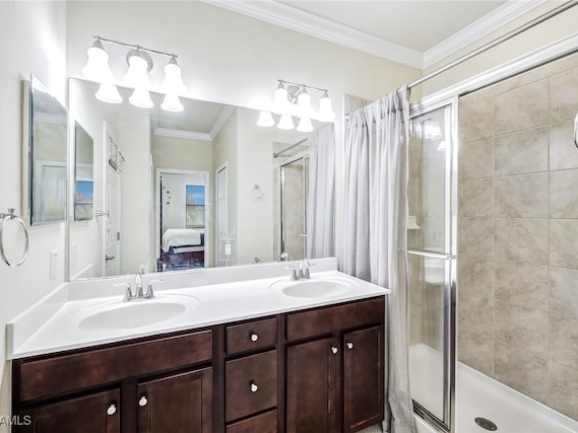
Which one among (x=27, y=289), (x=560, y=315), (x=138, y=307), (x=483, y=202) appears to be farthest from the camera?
(x=483, y=202)

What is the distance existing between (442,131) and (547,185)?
0.90m

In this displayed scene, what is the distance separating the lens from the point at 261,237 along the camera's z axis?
6.41ft

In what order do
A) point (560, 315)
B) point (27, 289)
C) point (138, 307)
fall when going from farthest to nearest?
1. point (560, 315)
2. point (138, 307)
3. point (27, 289)

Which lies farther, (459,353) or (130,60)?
(459,353)

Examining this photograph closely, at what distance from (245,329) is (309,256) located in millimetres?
966

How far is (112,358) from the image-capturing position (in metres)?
1.03

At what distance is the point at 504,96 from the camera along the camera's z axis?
209cm

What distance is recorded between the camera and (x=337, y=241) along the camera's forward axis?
7.33 ft

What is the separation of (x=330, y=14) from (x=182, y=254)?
1965mm

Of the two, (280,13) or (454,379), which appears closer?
(454,379)

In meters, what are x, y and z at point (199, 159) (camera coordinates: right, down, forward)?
(-0.57, -0.36, 1.77)

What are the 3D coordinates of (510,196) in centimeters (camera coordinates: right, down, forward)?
(163, -15, 206)

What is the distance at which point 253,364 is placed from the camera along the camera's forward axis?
1.28 meters

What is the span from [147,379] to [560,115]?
2712 mm

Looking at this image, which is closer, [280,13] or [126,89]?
[126,89]

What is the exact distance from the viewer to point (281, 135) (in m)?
2.02

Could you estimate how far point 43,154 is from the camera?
1120mm

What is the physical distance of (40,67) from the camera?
1126 millimetres

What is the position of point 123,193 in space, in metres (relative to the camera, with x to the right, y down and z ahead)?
(-0.96, -0.14, 1.60)

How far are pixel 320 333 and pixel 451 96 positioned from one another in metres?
1.44

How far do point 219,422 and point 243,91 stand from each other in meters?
1.87

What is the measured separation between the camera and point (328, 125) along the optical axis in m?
2.20
